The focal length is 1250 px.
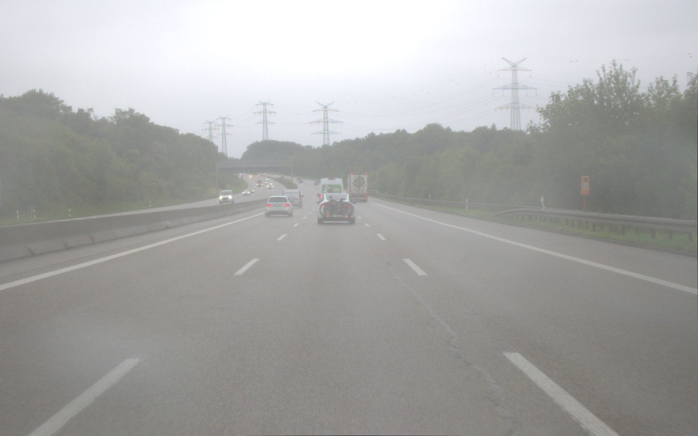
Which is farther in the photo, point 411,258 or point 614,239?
point 614,239

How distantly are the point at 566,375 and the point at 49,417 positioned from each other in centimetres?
445

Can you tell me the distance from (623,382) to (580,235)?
36.4 m

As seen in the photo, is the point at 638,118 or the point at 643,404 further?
the point at 638,118

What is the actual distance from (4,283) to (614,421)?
1507cm

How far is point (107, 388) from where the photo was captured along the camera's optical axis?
32.5ft

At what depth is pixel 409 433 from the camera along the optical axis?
816 cm

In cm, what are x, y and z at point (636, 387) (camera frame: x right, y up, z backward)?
(232, -139, -997)

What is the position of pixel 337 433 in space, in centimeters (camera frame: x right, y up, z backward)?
(-6, -141, -807)

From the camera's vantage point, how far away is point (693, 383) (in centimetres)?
1035

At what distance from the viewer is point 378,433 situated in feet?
26.4

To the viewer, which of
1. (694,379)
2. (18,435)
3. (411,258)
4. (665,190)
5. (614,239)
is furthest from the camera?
(665,190)

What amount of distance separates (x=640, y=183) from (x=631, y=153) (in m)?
4.13

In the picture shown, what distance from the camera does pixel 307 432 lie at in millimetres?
8061

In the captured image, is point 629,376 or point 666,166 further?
point 666,166

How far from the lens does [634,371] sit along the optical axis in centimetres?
1091

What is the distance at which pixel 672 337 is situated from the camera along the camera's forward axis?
13.5m

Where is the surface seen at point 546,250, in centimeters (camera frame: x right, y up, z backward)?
(550, -101, -3433)

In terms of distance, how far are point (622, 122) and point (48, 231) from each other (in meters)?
40.1

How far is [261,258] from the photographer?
1165 inches

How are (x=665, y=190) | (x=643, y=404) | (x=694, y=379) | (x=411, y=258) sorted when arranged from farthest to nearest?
1. (x=665, y=190)
2. (x=411, y=258)
3. (x=694, y=379)
4. (x=643, y=404)

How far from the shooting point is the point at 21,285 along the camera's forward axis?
69.3ft

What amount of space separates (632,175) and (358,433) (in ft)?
174
